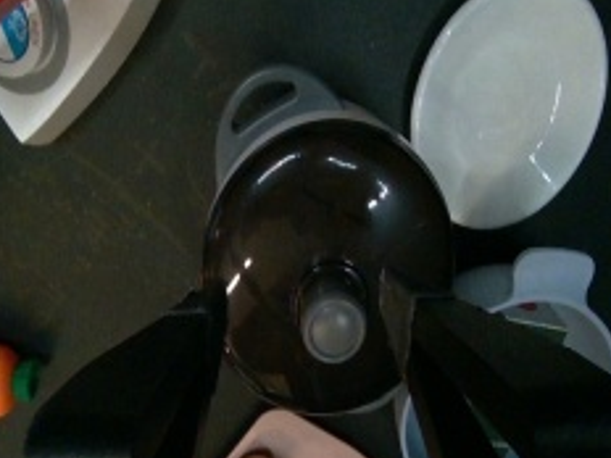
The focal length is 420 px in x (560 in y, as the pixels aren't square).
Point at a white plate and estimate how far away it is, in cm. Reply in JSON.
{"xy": [509, 96], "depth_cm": 21.7}
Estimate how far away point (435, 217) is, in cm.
16.8
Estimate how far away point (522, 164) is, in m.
0.228
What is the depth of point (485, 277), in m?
0.232
